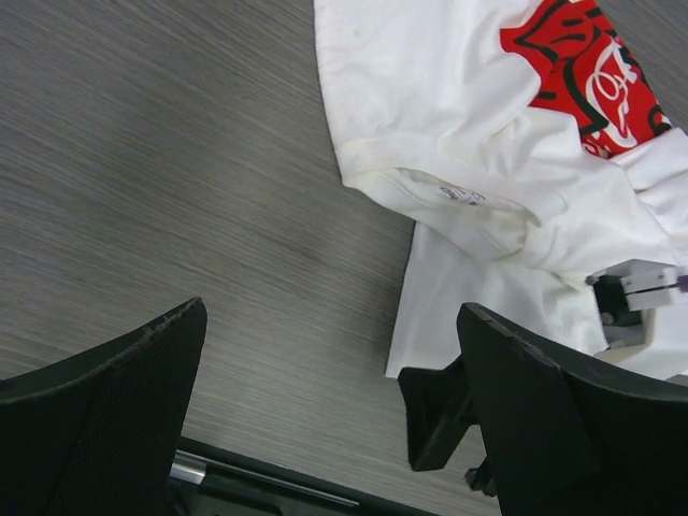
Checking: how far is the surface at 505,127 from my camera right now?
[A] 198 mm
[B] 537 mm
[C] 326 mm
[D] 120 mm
[C] 326 mm
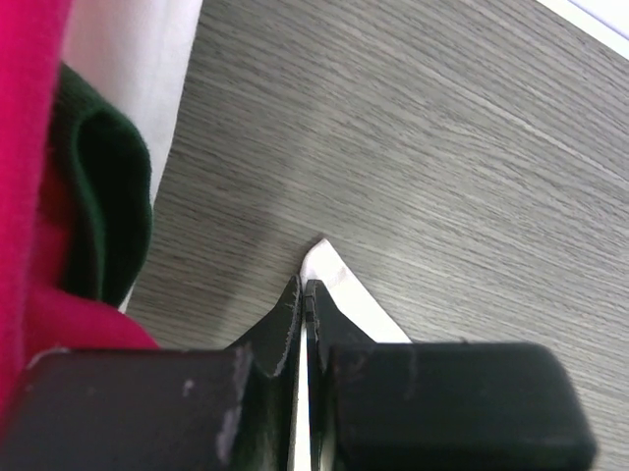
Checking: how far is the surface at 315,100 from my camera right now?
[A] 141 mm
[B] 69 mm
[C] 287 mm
[A] 141 mm
